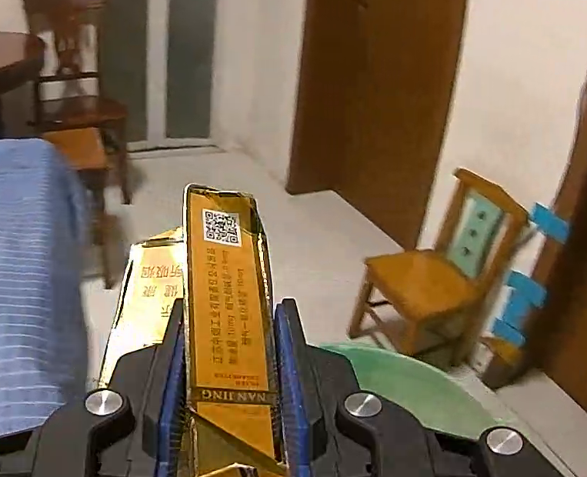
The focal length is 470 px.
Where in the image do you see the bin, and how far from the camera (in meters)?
397,385, 0.39 m
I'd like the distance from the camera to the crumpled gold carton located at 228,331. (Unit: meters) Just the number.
0.11
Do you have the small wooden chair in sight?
yes
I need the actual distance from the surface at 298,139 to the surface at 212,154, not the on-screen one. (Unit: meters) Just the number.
0.67
